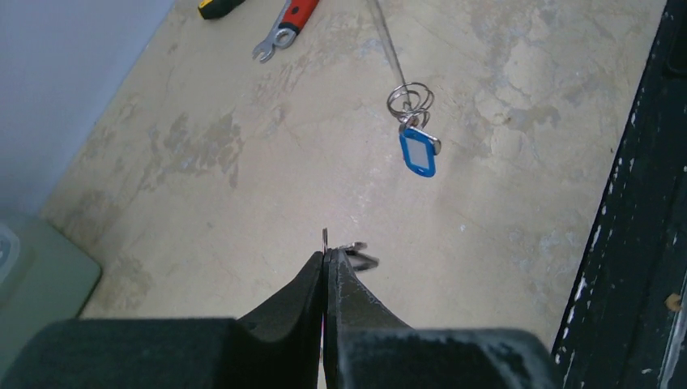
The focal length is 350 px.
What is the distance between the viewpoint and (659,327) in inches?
9.74

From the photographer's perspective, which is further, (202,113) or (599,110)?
(202,113)

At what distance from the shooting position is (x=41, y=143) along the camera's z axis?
0.549 metres

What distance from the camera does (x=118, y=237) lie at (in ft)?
1.523

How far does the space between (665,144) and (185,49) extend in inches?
24.74

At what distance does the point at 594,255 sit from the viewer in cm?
27.7

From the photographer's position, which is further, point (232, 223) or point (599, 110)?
point (232, 223)

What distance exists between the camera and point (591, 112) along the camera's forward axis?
31.8 centimetres

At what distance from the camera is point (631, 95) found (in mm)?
311

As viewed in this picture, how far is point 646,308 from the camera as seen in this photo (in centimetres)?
25.3

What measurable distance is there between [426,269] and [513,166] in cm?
12.6

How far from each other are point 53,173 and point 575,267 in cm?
73.3

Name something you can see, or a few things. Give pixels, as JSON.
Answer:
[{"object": "blue-tagged key", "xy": [418, 153]}, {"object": "small silver key", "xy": [359, 256]}]

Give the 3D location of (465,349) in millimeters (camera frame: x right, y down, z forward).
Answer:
(11, 15, 33)

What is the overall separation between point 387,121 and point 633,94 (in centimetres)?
22.7

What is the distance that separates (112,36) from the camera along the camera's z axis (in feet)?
1.924

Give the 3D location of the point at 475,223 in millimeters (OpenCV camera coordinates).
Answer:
(116, 24, 319)

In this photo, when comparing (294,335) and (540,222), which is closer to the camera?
(294,335)
